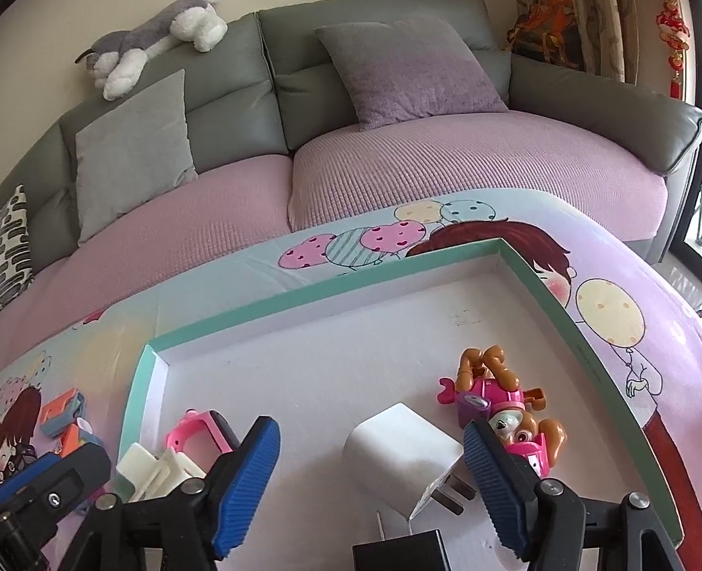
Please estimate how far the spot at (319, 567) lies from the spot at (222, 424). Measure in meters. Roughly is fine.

0.10 meters.

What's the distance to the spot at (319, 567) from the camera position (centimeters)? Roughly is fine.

11 centimeters.

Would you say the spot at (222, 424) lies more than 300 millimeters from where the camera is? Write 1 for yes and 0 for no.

0

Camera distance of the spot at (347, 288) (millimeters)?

230 millimeters.

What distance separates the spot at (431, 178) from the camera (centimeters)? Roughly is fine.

43 centimeters.

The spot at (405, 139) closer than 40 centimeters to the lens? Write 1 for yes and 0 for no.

0

